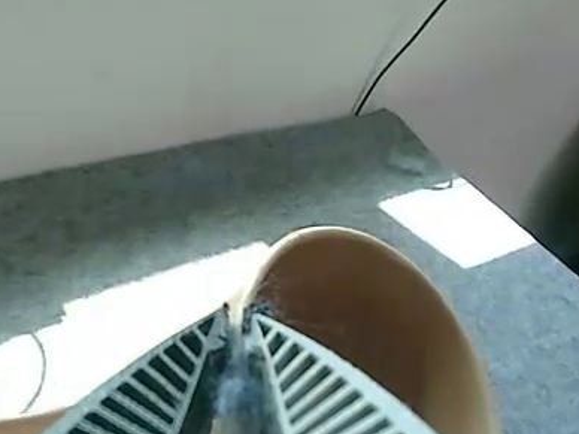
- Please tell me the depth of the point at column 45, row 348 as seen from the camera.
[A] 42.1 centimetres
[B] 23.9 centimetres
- A
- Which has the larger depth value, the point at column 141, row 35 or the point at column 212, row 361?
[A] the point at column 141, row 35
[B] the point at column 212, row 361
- A
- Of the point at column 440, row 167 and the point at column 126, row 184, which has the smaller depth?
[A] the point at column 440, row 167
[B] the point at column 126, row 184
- B
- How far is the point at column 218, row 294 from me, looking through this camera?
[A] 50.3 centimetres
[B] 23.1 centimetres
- A
